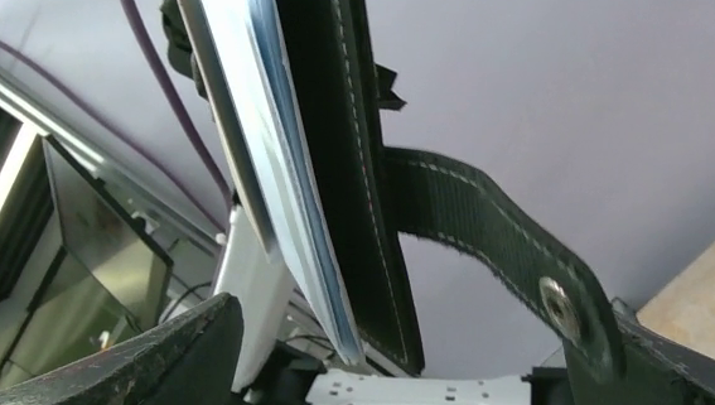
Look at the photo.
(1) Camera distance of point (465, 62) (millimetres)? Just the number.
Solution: 651
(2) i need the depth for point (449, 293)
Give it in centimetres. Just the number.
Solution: 75.6
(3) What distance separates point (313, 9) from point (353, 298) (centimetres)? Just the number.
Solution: 6.7
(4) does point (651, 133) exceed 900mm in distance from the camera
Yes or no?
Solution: no
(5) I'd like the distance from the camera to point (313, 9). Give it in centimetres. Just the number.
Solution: 10.1
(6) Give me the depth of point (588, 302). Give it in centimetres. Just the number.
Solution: 8.4
